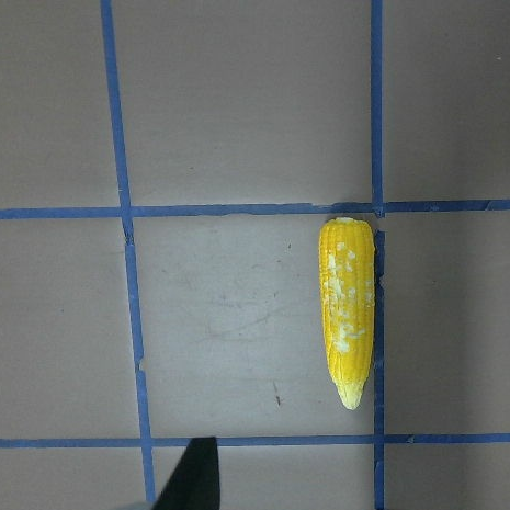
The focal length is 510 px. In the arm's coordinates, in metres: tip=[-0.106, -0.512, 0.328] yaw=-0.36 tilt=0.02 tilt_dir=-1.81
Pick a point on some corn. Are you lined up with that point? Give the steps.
Corn: pixel (347, 249)
Going straight down, the gripper lands at: (345, 286)
Gap right in the image ≈ 0.002 m
Gap up in the image ≈ 0.033 m
Image right, in the arm's axes = (cos(yaw), sin(yaw)) = (cos(-0.36), sin(-0.36)) = (0.936, -0.352)
Image up, in the arm's axes = (-sin(yaw), cos(yaw)) = (0.352, 0.936)
Move = gap right * image right + gap up * image up = 0.002 * (0.936, -0.352) + 0.033 * (0.352, 0.936) = (0.013, 0.030) m
Goal = tip + move = (-0.106, -0.512) + (0.013, 0.030) = (-0.093, -0.482) m
Distance to move = sqrt(0.013^2 + 0.030^2) = 0.033 m
Lined up (within 0.02 m)? 0.033 >= 0.02, so no
